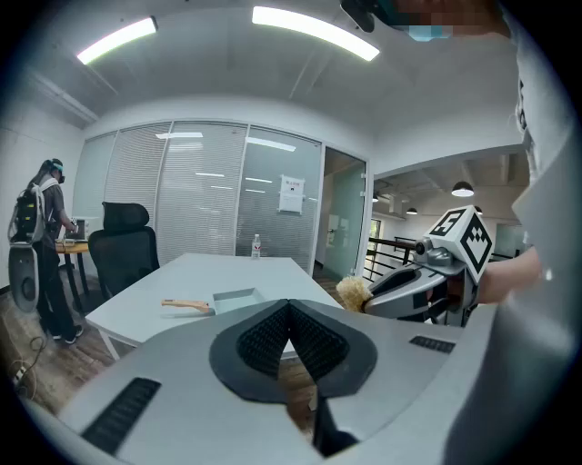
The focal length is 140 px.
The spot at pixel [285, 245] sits 5.8 feet from the camera.
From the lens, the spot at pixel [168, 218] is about 4.3 feet away.
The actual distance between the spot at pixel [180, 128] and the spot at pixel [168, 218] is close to 3.8 feet.
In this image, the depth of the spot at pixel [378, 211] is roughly 8.6 feet.
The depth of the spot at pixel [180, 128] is 4.0 feet.
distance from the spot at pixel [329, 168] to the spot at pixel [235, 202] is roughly 5.9 feet
